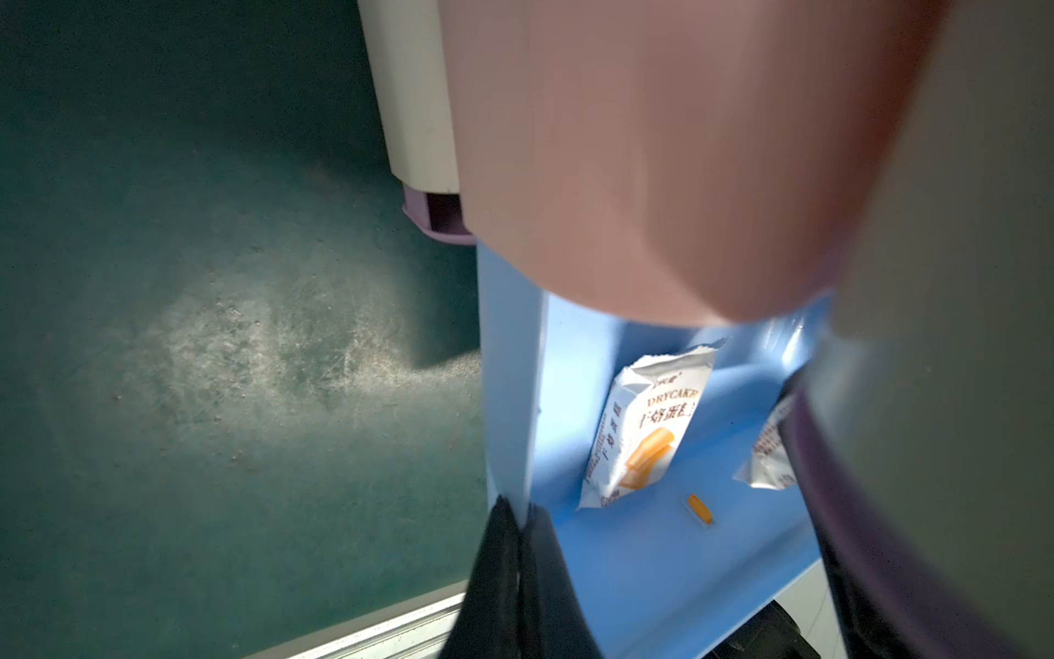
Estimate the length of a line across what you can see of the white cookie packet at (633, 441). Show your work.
Real span ≈ 6.7 cm
Endpoints: (605, 505), (672, 355)
Span in the image = √((672 − 605)² + (505 − 355)²) = 164 px
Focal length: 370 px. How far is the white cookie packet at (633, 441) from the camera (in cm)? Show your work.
Depth = focal length × real span / span in the image = 370 × 6.7 / 164 = 15.1 cm
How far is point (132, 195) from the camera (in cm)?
11.9
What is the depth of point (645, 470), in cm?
16.5
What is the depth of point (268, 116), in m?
0.126
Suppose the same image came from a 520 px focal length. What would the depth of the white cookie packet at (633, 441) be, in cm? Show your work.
Depth = focal length × real span / span in the image = 520 × 6.7 / 164 = 21.2 cm
